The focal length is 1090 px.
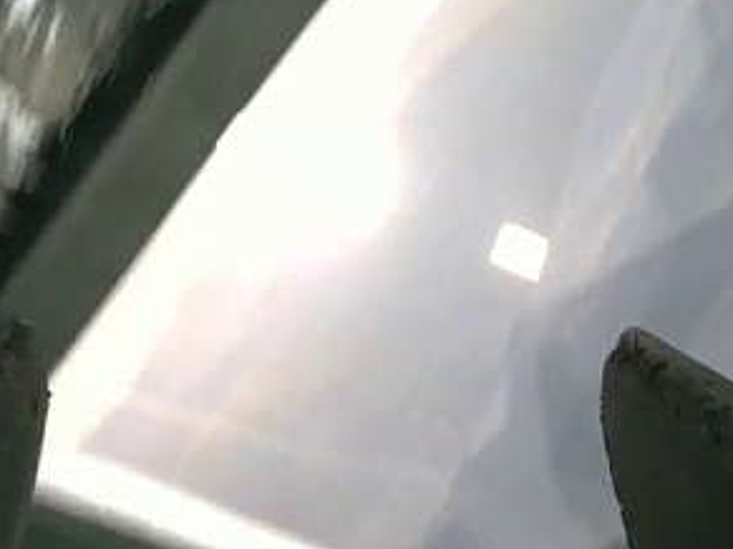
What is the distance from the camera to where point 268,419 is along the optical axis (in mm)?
286

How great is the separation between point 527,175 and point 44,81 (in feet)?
0.39

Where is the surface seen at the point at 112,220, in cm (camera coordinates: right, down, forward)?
(-5.7, -1.2, 24.4)

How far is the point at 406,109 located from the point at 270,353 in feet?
0.23

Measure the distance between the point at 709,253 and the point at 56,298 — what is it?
17.5 cm

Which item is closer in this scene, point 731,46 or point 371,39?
point 371,39

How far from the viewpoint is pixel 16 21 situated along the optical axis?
21.6 centimetres

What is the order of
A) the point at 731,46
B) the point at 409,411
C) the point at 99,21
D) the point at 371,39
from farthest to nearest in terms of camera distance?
the point at 409,411 → the point at 731,46 → the point at 371,39 → the point at 99,21

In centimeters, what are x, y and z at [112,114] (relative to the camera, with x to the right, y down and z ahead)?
(-5.5, -3.5, 23.2)

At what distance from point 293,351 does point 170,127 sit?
70mm

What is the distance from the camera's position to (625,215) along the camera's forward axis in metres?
0.29

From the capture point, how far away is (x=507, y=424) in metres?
0.31

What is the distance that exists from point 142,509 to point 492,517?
0.347 ft

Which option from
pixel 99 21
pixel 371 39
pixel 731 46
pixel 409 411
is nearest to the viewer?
pixel 99 21

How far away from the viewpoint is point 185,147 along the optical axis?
241mm

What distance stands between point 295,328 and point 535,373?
0.07m

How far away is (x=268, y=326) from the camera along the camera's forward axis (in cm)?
27.2

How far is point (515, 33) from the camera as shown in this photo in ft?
0.83

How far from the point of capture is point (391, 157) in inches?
10.18

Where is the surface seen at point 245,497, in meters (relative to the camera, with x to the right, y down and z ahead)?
(-0.033, 0.060, 0.296)

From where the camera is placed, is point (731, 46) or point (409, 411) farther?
point (409, 411)

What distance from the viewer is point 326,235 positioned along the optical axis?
10.39 inches
